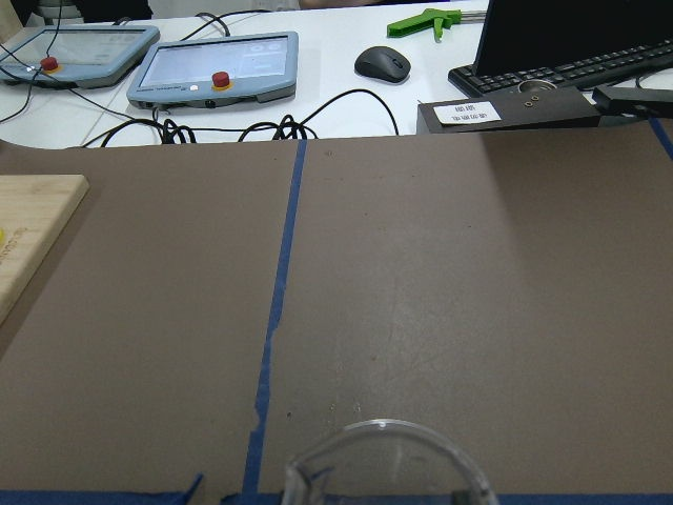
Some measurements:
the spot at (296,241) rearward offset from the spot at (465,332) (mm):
81
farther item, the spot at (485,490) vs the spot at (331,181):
spot at (331,181)
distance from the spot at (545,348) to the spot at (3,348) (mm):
431
